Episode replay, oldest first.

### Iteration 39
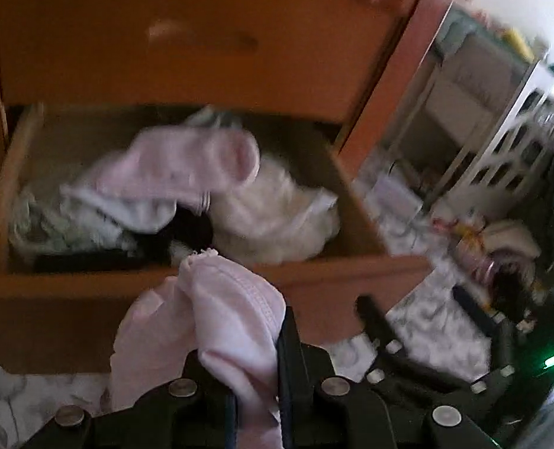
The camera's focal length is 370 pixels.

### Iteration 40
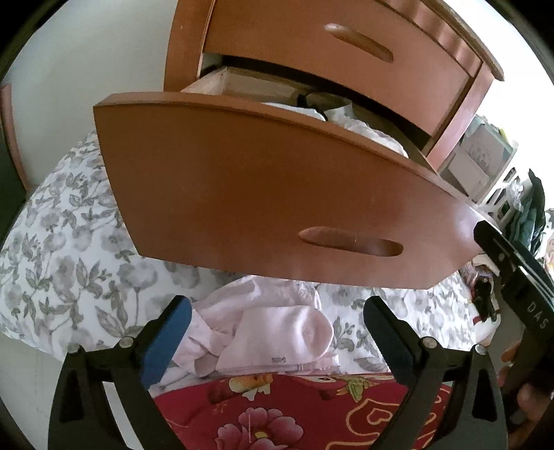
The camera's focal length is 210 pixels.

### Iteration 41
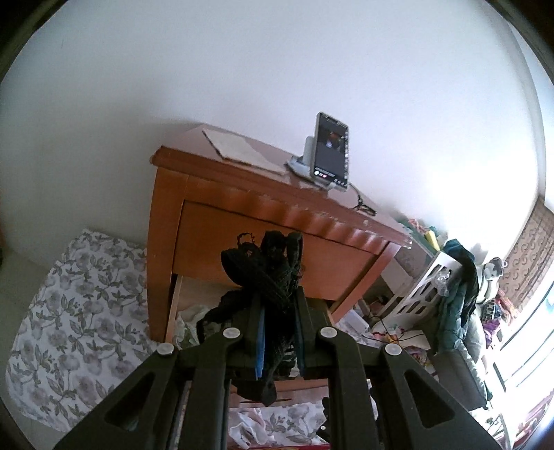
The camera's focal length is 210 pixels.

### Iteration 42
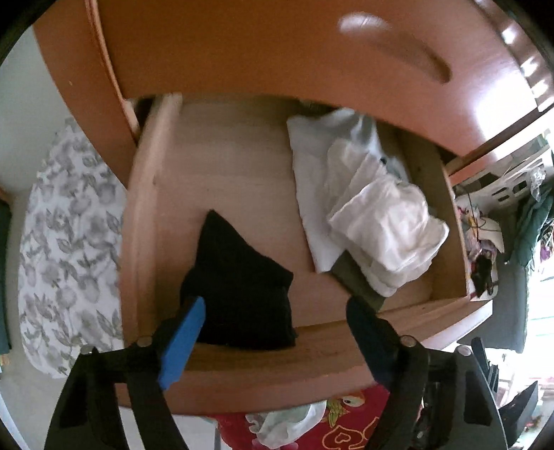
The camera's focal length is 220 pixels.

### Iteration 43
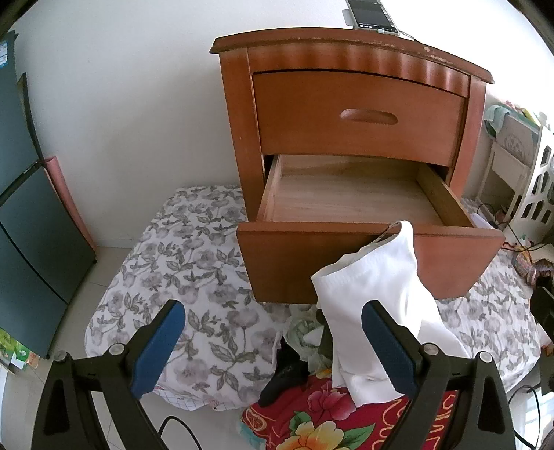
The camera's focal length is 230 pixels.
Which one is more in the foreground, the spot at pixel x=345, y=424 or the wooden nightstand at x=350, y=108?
The spot at pixel x=345, y=424 is closer to the camera.
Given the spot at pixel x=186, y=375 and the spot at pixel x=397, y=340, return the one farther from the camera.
That's the spot at pixel x=186, y=375.
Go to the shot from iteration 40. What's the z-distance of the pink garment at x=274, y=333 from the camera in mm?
243 millimetres.
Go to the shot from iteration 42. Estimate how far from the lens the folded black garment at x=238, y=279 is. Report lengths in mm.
I'd estimate 176 millimetres.
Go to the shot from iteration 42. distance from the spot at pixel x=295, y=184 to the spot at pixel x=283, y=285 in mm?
109 millimetres or so.
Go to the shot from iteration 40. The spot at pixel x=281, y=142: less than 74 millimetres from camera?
No.
